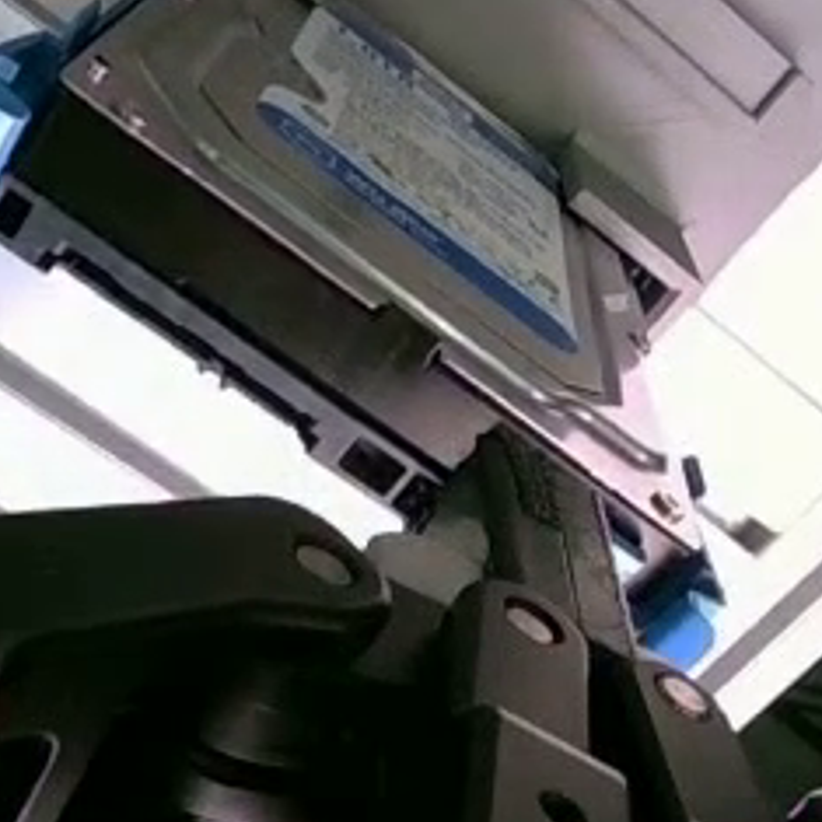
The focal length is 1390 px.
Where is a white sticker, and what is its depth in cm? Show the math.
Location: (390, 131)
Edges: (296, 57), (569, 269)
Size in the image = sqrt((569 - 296)**2 + (269 - 57)**2) = 346 px
True size ~ 5.8 cm
Depth = focal length * true size / size in the image = 1390 * 5.8 / 346 = 23.3 cm
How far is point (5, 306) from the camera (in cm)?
33.3
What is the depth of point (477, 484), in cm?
15.1
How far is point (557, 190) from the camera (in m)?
0.282
